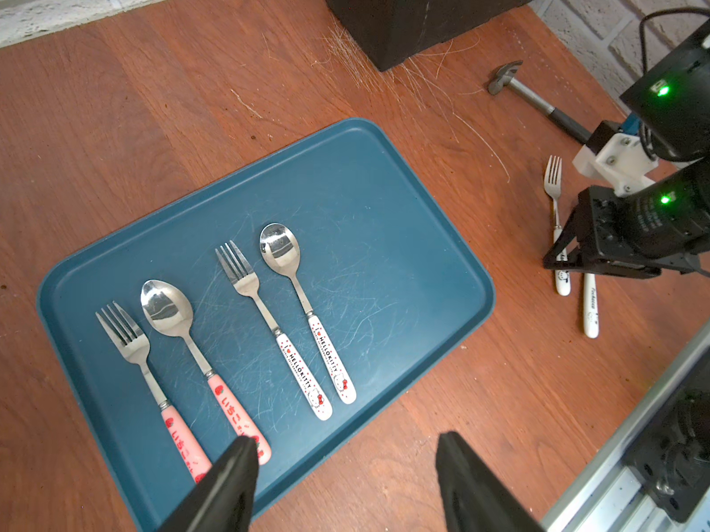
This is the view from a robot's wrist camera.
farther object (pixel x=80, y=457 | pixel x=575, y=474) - Pixel x=575, y=474.
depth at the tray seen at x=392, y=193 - 14 inches.
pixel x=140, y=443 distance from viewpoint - 10 inches.
